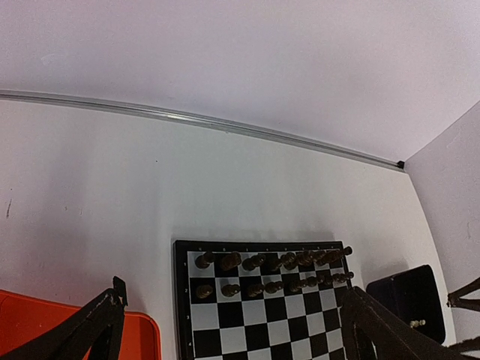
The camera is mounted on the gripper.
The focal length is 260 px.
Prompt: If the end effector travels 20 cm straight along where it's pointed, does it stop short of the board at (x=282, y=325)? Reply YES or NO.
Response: NO

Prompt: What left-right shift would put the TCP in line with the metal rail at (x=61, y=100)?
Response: left: 29.8 cm

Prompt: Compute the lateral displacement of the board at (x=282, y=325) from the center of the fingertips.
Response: right: 6.4 cm

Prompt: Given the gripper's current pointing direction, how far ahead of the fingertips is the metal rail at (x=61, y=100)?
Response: 31.9 cm

